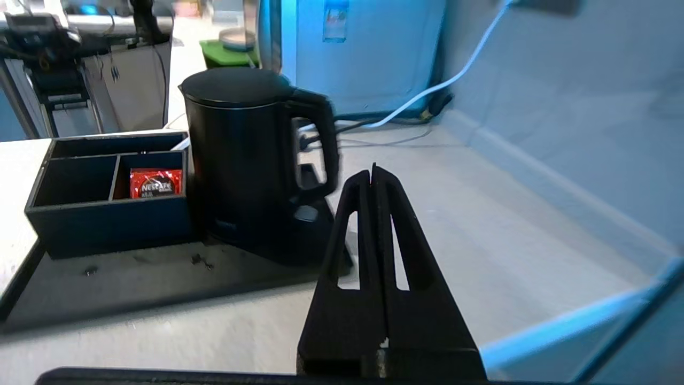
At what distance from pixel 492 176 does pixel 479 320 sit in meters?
0.33

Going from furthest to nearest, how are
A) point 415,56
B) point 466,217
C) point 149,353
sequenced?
point 415,56 → point 466,217 → point 149,353

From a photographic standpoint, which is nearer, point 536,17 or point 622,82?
point 622,82

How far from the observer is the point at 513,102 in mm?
620

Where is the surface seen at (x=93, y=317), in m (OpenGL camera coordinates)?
(-0.247, -0.121, -0.336)

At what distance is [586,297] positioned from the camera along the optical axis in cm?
41.4

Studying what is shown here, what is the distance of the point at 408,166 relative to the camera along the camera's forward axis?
645mm

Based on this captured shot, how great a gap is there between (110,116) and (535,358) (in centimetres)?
187.5

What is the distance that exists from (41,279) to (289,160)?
29.9 cm

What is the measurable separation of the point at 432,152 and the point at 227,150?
0.45 meters

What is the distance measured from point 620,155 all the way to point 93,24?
67.04 inches

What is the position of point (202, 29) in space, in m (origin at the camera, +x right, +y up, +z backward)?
(-0.582, 0.683, -1.409)

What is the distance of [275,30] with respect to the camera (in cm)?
64.1

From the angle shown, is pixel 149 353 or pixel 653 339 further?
pixel 653 339

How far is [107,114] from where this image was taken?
1.59 meters

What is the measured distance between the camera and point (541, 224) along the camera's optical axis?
1.706 ft

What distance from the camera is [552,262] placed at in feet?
1.50

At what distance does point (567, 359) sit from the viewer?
0.44 meters

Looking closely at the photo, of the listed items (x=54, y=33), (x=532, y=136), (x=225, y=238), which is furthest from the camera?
(x=54, y=33)

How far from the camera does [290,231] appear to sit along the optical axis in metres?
0.45

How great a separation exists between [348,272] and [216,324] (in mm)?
153

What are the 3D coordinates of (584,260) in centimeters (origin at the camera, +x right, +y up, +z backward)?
(32.9, -8.9, -46.6)

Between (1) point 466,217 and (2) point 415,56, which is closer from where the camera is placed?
(1) point 466,217
